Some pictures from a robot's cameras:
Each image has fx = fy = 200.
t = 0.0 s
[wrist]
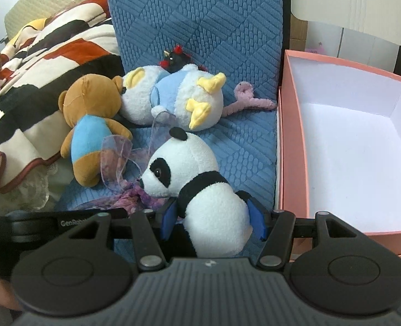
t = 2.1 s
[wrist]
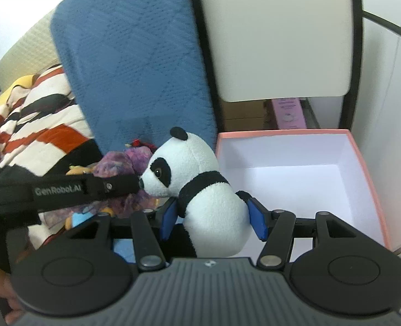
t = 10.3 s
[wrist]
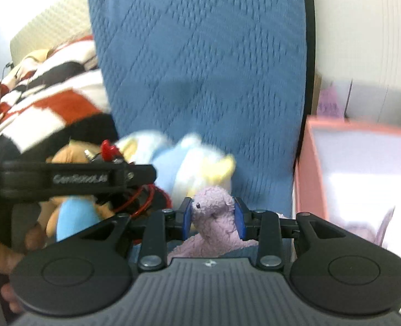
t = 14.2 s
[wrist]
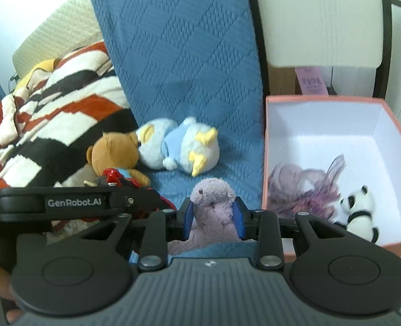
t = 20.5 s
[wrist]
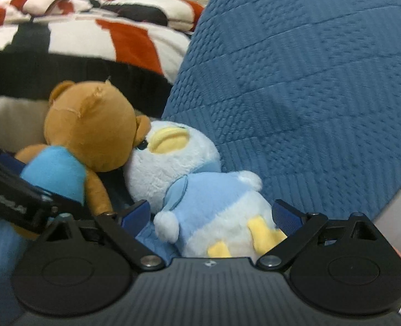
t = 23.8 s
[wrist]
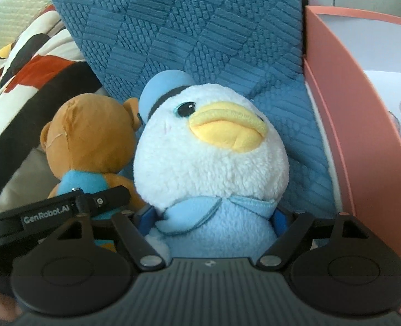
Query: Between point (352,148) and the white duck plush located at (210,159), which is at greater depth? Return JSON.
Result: {"result": "point (352,148)"}
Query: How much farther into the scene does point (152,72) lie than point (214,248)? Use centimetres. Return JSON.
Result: {"result_cm": 22.9}
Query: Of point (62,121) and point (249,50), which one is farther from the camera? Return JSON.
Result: {"result": "point (249,50)"}
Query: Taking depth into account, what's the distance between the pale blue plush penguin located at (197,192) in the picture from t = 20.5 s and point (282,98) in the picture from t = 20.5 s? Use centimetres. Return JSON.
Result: {"result_cm": 15.6}
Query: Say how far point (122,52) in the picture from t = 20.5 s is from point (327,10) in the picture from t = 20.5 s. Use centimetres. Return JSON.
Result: {"result_cm": 30.5}
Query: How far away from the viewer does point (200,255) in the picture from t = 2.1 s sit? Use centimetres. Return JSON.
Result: {"result_cm": 11.3}
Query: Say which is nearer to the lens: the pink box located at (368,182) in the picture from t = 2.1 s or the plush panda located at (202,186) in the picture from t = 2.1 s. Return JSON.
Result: {"result": "plush panda"}
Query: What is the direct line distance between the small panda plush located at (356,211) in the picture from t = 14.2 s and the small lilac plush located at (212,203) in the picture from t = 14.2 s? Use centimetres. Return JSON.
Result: {"result_cm": 28.4}
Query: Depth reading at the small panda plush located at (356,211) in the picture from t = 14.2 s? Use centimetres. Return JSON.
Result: {"result_cm": 26.0}
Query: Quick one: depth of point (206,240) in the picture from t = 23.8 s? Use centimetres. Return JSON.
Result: {"result_cm": 9.4}
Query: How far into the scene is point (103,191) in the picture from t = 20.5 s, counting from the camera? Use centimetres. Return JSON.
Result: {"result_cm": 19.6}
